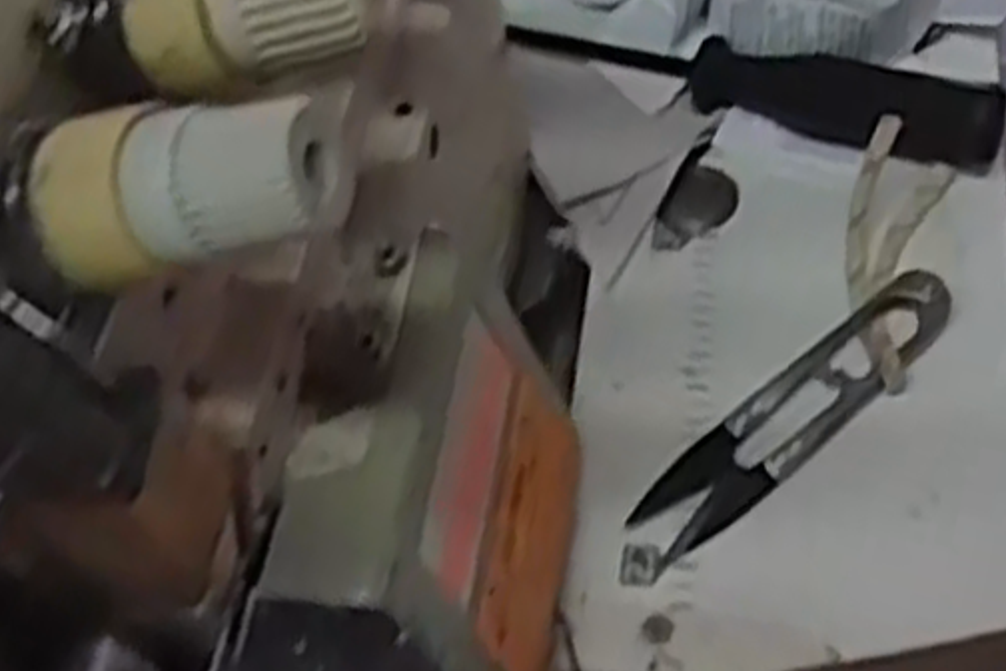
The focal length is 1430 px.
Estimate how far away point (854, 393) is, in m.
0.350
